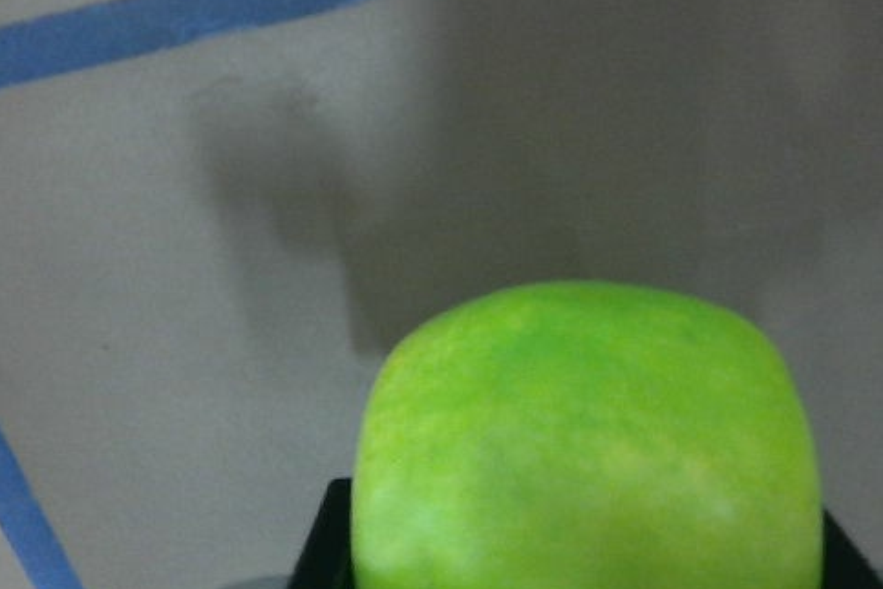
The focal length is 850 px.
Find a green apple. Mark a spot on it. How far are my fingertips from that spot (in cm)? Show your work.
Where the fingertips would meet: at (562, 512), depth ≈ 16.0 cm
Green apple: at (587, 469), depth ≈ 10.9 cm
Forward = object depth − fingertip depth = 10.9 − 16.0 = -5.1 cm
Right of the fingertips ≈ -0.1 cm
Down from the fingertips ≈ -2.4 cm
Straight-line distance = √(forward² + right² + down²) = √((-5.1)² + (-0.1)² + (-2.4)²) = 5.6 cm
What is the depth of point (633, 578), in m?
0.11
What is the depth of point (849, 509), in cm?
21.5
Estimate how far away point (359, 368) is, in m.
0.19
